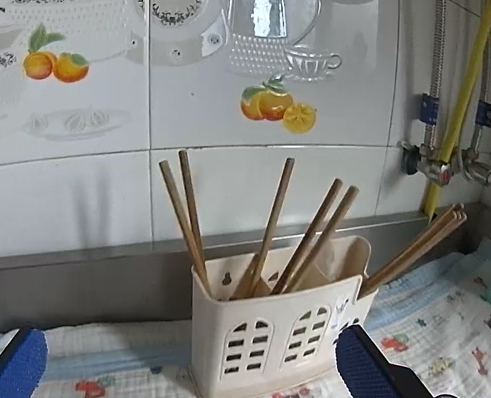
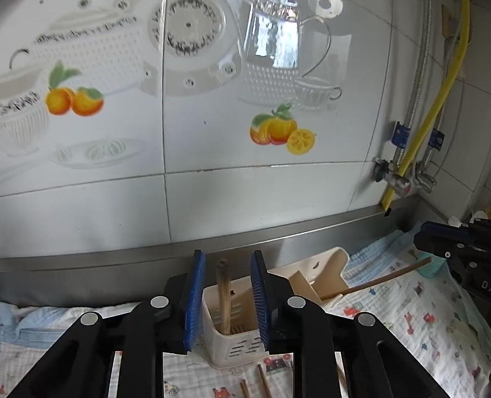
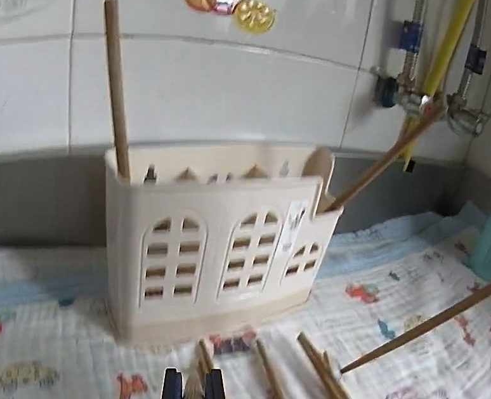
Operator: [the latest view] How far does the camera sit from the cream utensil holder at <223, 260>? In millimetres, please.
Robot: 280
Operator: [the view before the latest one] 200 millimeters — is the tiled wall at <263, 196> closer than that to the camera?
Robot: No
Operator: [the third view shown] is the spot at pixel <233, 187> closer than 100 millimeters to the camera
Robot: No
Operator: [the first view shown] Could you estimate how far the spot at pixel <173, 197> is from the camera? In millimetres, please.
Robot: 287
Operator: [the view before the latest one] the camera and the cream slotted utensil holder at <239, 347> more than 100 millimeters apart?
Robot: Yes
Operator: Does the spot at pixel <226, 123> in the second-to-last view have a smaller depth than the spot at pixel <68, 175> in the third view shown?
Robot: Yes
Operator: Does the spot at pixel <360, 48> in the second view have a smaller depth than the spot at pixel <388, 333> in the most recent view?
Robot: Yes
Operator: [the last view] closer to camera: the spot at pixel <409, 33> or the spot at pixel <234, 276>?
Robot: spot at pixel <234, 276>
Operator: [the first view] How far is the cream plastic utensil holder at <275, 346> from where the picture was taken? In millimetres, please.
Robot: 313
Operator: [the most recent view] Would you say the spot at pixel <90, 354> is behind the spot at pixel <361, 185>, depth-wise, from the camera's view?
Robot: No
